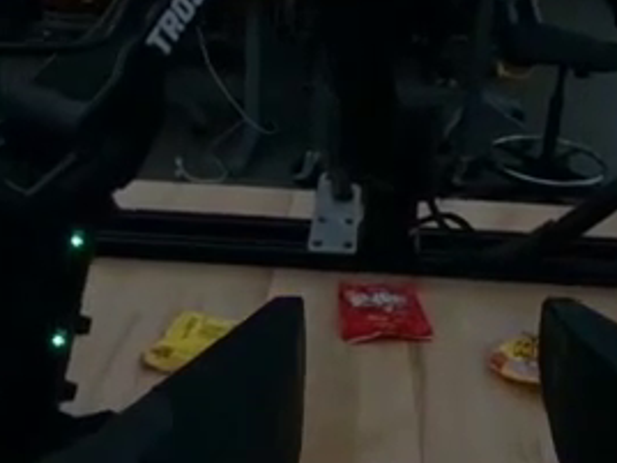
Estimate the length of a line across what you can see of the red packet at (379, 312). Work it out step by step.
Physical size ≈ 7.8 cm
Edges: (339, 312), (422, 312)
Size in pixels = 422 - 339 = 83 px
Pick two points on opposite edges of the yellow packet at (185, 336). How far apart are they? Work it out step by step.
Physical size ≈ 6.9 cm
Edges: (148, 364), (211, 318)
Size in pixels = √((211 - 148)² + (364 - 318)²) = 78 px
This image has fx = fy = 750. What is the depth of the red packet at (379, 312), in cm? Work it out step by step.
Depth = focal length · physical size / size in pixels = 750 · 7.8 / 83 = 70.5 cm
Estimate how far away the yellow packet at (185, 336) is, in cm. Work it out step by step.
Depth = focal length · physical size / size in pixels = 750 · 6.9 / 78 = 66.3 cm
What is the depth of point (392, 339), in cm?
67.3
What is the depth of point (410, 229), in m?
0.776
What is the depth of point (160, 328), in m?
0.669
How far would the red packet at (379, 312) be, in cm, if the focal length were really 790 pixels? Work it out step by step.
Depth = focal length · physical size / size in pixels = 790 · 7.8 / 83 = 74.2 cm
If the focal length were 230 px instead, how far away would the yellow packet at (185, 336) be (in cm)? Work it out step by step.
Depth = focal length · physical size / size in pixels = 230 · 6.9 / 78 = 20.3 cm
